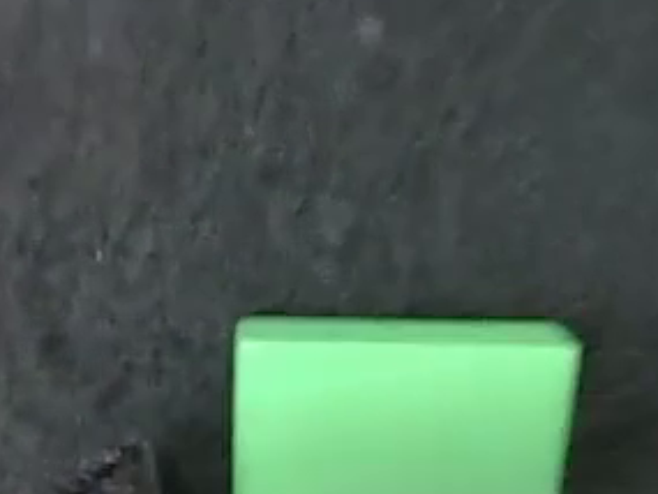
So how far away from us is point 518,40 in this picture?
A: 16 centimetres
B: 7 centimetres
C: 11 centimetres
C
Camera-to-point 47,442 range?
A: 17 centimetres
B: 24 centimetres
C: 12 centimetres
C
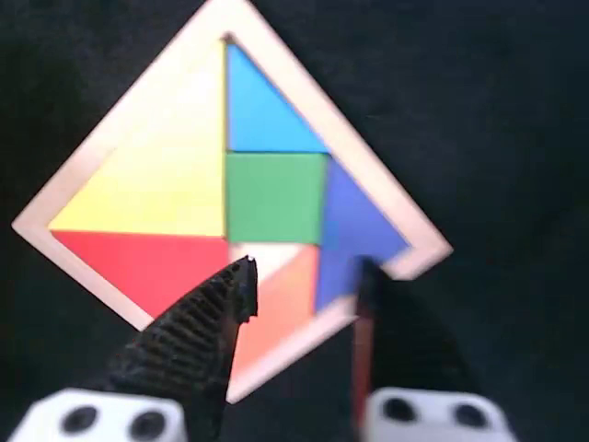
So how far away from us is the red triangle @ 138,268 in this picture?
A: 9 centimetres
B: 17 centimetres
B
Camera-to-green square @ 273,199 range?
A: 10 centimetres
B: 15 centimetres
B
